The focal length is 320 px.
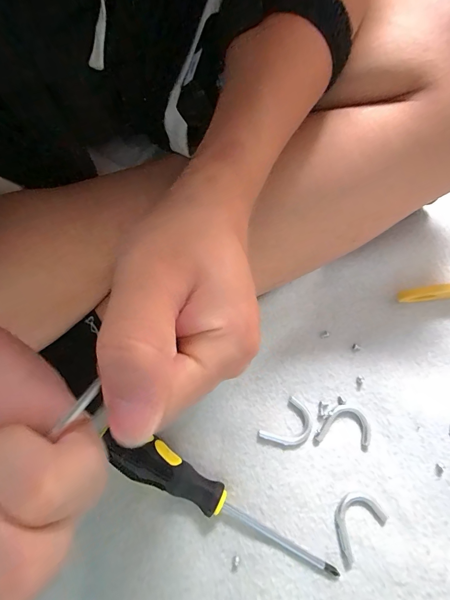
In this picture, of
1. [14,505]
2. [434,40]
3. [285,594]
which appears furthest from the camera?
[285,594]

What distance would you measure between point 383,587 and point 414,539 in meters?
0.041

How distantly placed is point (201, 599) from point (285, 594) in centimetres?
6.2

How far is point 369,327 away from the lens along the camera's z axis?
11.40 inches

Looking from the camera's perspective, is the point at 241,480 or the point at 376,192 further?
the point at 241,480

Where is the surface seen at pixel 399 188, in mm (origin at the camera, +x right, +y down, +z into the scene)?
(121, -77, 218)

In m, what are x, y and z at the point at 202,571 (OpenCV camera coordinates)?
(-0.017, 0.206, 0.240)

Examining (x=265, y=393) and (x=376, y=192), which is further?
(x=265, y=393)

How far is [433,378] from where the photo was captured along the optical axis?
0.277 meters

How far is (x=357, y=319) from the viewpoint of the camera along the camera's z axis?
0.290m

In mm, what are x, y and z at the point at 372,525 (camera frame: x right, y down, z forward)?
(114, 175, 246)

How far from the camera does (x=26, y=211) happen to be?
21.6 cm

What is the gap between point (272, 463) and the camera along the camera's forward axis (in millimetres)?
261

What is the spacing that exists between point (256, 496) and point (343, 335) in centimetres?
15.3

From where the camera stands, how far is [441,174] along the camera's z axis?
0.215 m

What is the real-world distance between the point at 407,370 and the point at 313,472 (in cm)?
12.1

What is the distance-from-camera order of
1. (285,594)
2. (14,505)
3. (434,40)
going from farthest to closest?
(285,594) → (434,40) → (14,505)

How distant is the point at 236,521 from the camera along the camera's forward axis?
0.251 metres

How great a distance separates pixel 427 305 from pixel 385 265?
5.5cm

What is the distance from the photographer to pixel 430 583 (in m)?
0.232

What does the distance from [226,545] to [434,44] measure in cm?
36.9

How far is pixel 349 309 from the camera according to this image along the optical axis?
292 mm

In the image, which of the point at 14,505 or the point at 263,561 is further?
the point at 263,561
